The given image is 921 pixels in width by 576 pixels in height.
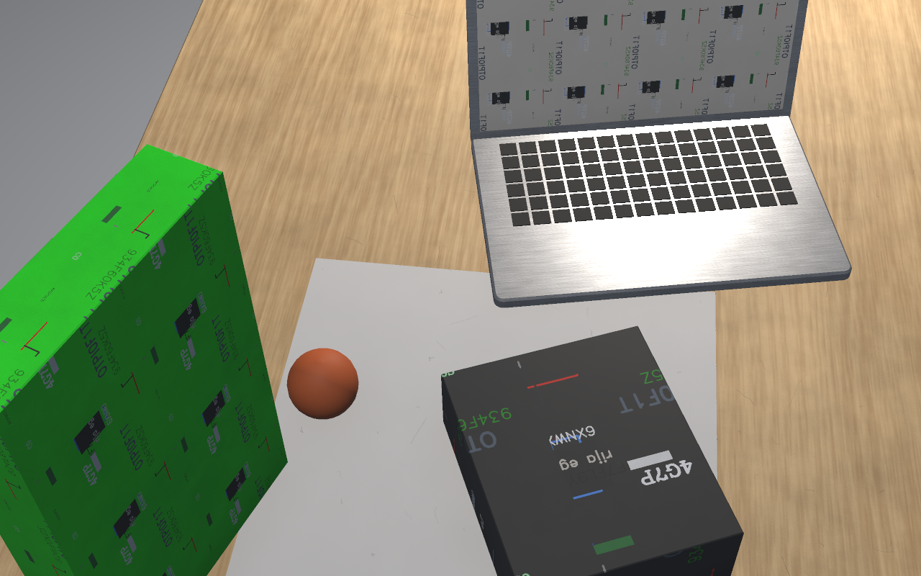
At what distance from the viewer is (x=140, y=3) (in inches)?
106.99

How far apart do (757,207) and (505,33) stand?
0.919ft

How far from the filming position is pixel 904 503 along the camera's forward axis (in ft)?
3.021

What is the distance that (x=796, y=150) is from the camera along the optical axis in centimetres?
116.4

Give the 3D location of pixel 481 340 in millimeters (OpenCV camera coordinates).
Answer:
(18, 45, 1031)

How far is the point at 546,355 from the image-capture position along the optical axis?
0.939 meters

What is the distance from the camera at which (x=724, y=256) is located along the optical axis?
107.4cm

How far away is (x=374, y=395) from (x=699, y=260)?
1.023 ft

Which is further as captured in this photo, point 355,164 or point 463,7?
point 463,7

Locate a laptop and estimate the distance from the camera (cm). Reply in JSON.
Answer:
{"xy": [642, 149], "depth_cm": 116.7}

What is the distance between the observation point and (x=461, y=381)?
92.4cm

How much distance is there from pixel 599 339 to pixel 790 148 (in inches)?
13.65

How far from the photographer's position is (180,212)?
697 mm

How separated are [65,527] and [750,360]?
57.0cm

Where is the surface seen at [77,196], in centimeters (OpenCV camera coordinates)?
(-72.9, -17.4, 231.2)

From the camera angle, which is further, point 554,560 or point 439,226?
point 439,226

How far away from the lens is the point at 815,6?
1.334m

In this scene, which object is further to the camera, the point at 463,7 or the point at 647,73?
the point at 463,7
